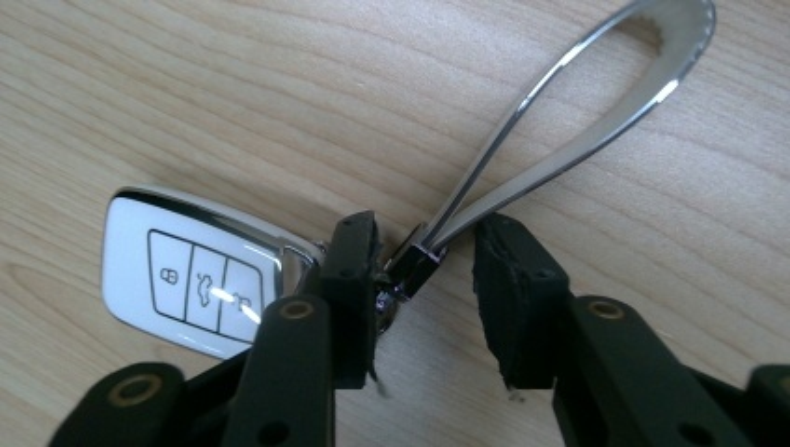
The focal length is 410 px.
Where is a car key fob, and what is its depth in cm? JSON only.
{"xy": [202, 263], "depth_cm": 10.2}
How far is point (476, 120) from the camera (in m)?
0.104
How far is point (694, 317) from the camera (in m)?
0.104
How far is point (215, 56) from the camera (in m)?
0.112
